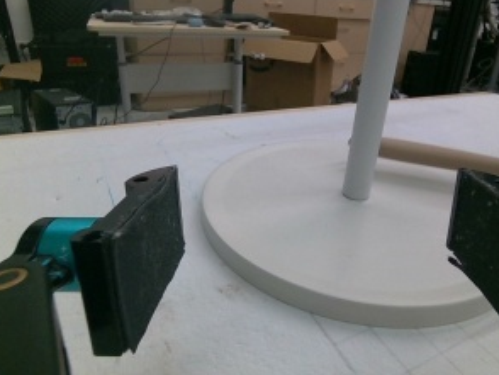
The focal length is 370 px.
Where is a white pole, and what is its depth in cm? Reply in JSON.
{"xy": [370, 136], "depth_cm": 23.2}
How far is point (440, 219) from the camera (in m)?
0.237
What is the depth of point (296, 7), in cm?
270.9
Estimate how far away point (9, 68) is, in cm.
223.2
